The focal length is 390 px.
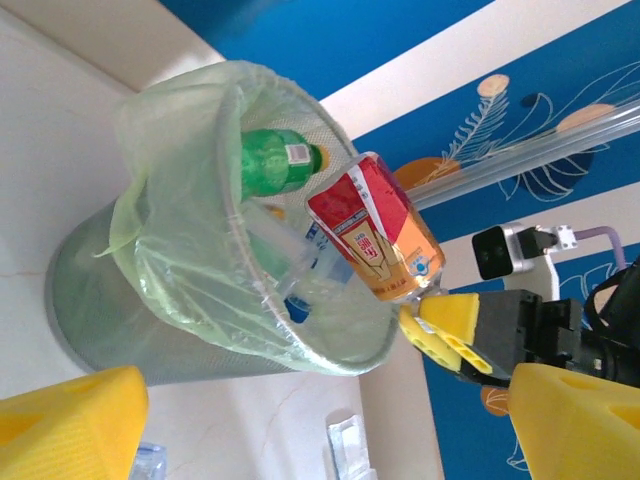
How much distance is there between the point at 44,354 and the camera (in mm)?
374

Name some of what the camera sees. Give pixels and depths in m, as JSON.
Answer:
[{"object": "green plastic bottle", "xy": [275, 161], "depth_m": 0.334}, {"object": "thin plastic liner", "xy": [171, 180], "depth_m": 0.249}]

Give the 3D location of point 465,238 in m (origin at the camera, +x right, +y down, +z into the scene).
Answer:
(0.322, -0.002, 0.873)

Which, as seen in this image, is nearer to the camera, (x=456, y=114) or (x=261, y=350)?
(x=261, y=350)

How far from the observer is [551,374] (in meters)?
0.082

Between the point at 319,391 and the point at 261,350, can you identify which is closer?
the point at 261,350

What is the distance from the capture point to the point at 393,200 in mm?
255

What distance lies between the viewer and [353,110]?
686mm

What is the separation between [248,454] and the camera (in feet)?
1.766

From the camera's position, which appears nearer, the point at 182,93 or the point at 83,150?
the point at 182,93

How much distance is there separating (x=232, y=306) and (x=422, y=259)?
0.127m

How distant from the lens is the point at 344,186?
9.94 inches

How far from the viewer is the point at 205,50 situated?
549 mm

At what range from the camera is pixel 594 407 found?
0.068m

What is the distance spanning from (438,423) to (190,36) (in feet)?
2.650

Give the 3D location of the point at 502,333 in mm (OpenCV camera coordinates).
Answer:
(118, 61, 253)

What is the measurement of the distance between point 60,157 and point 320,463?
1.950 feet

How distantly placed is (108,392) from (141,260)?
183 millimetres
